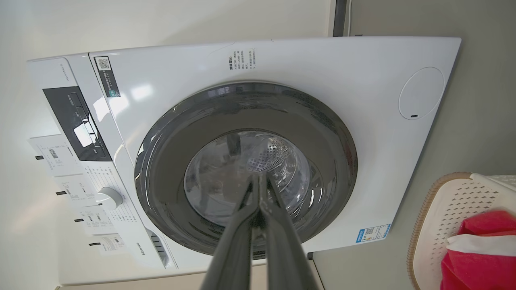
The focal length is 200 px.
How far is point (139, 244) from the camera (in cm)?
53.2
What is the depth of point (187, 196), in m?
0.435
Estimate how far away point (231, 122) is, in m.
0.343
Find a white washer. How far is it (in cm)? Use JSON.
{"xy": [341, 130], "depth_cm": 36.2}
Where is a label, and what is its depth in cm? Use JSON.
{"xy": [371, 234], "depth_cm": 59.1}
